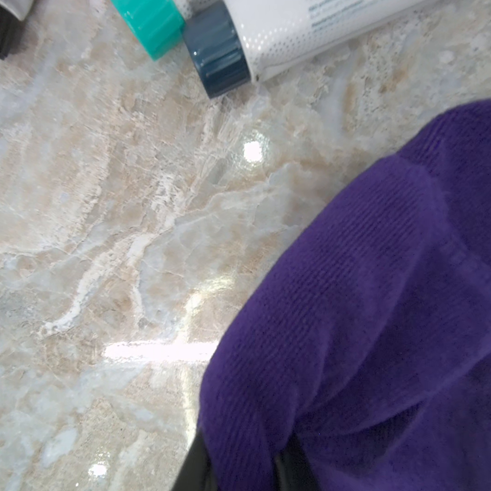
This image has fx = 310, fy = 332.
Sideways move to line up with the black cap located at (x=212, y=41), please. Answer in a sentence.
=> Relative to the jaws, the side-to-side position of the black cap located at (x=212, y=41) is 17 mm left.
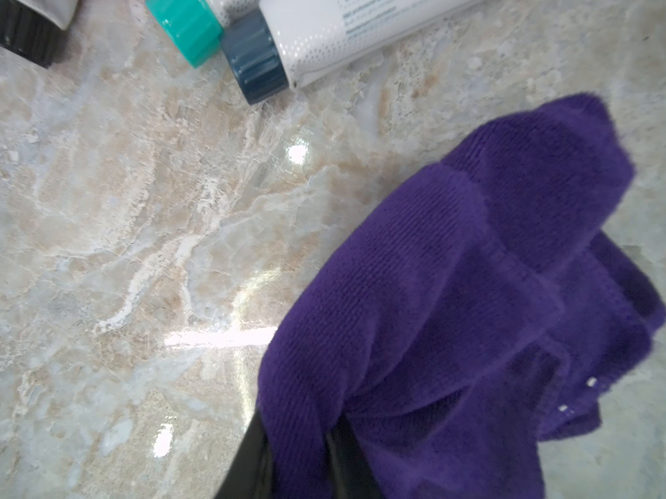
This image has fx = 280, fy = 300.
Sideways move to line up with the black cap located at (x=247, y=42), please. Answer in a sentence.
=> Relative to the jaws, the side-to-side position of the black cap located at (x=247, y=42) is 24 mm left.
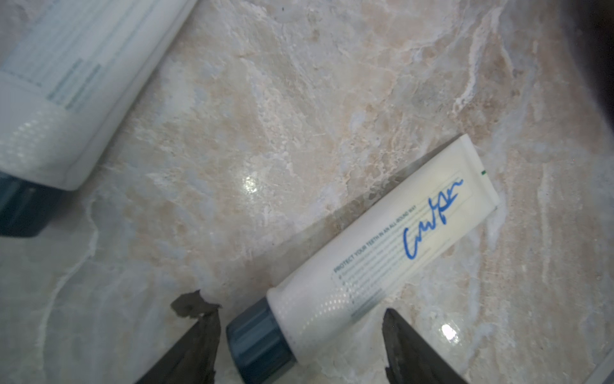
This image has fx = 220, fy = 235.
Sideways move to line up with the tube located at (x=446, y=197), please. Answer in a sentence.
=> Relative to the jaws, the side-to-side position of the tube located at (x=446, y=197) is 81 mm right.
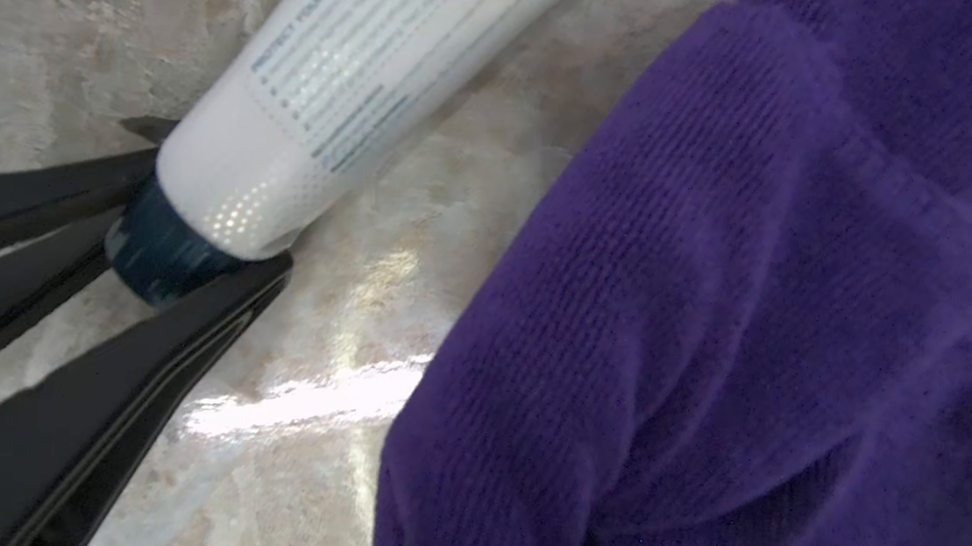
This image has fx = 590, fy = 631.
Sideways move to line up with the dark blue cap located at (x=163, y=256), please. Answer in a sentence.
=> Relative to the jaws, the side-to-side position of the dark blue cap located at (x=163, y=256) is 72 mm left.
